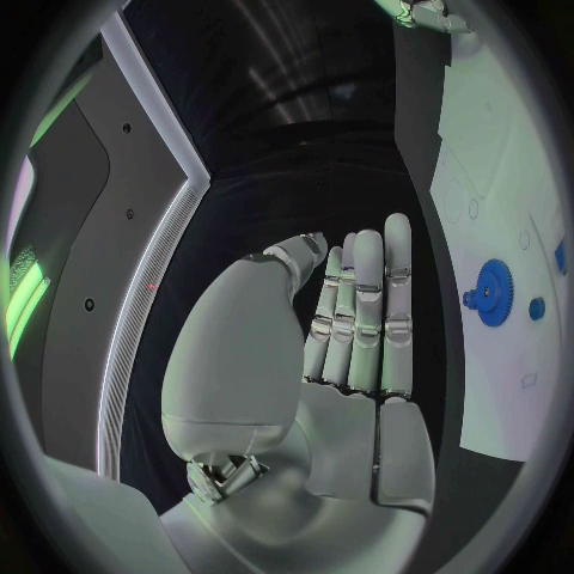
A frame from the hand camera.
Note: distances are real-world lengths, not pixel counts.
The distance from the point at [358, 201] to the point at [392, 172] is 28 centimetres.
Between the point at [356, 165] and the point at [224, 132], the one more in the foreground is the point at [356, 165].
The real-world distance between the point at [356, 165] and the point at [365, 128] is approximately 32 centimetres.
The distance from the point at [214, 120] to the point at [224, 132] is 13 centimetres.
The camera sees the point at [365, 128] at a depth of 83 centimetres.
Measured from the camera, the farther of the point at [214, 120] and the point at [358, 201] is the point at [214, 120].
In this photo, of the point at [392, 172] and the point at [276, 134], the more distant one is the point at [276, 134].
